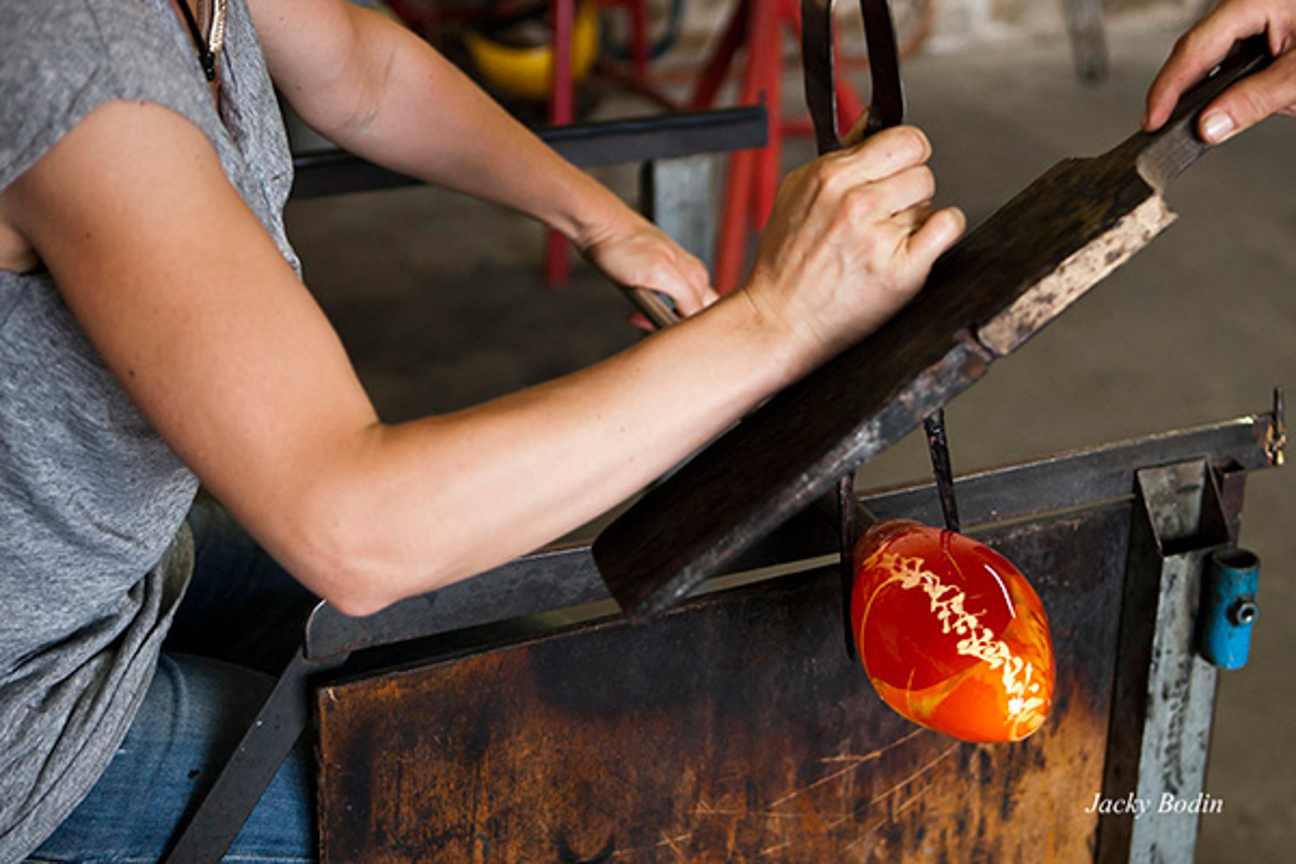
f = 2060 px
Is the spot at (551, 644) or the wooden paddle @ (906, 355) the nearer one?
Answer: wooden paddle @ (906, 355)
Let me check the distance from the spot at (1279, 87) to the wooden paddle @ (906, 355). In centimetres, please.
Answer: 26.5
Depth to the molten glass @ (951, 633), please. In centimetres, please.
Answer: 97.6
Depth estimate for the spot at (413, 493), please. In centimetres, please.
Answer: 93.2
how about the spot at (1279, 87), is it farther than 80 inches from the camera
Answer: no
